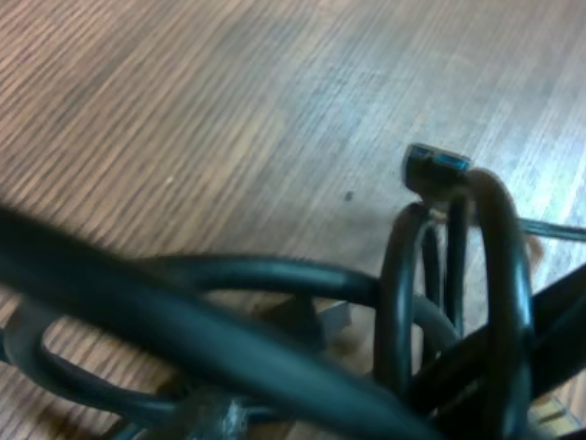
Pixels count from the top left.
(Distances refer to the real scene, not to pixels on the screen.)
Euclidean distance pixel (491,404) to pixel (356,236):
9.7cm
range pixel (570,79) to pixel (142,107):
19.3cm
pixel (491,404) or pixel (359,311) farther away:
pixel (359,311)
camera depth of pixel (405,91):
18.1cm
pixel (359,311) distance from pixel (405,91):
8.8cm
